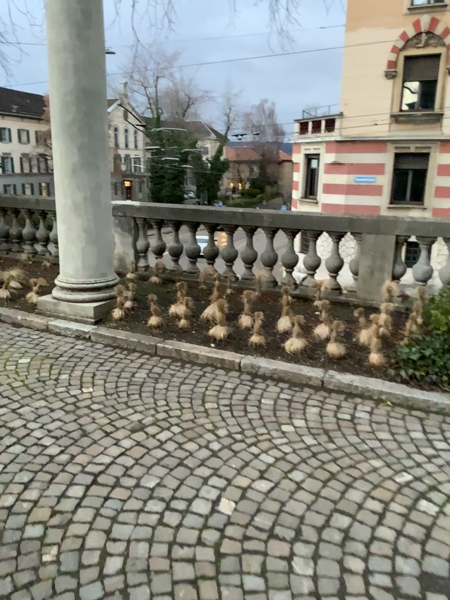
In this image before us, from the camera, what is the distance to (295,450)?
9.42 feet

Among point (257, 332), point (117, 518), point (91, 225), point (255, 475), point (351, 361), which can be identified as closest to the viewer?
point (117, 518)

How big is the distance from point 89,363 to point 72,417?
0.90 m

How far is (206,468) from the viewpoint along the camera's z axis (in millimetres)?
2666

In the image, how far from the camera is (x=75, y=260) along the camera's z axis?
195 inches

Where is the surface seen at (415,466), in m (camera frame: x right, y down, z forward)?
(1.06, 0.96, 2.75)

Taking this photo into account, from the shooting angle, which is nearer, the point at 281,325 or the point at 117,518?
the point at 117,518

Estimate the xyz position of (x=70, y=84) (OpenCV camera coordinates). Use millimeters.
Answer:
(-1399, -1903, 4508)

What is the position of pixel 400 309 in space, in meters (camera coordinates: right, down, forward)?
(1.60, 0.14, 4.49)

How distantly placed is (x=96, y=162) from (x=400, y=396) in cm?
340

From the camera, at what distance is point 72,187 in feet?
15.6

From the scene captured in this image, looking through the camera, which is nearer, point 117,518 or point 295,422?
point 117,518

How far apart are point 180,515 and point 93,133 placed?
360 cm

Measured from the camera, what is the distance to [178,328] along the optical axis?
461 centimetres

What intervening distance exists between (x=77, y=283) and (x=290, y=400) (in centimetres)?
258

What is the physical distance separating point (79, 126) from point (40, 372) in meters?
2.31

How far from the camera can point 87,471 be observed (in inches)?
103

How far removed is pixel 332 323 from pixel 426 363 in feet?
3.40

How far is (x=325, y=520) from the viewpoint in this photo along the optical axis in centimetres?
231

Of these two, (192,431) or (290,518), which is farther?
(192,431)

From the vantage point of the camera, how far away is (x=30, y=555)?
2045 mm

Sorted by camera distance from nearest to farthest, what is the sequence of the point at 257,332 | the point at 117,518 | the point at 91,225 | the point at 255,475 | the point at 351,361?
the point at 117,518 < the point at 255,475 < the point at 351,361 < the point at 257,332 < the point at 91,225

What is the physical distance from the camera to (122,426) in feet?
10.1
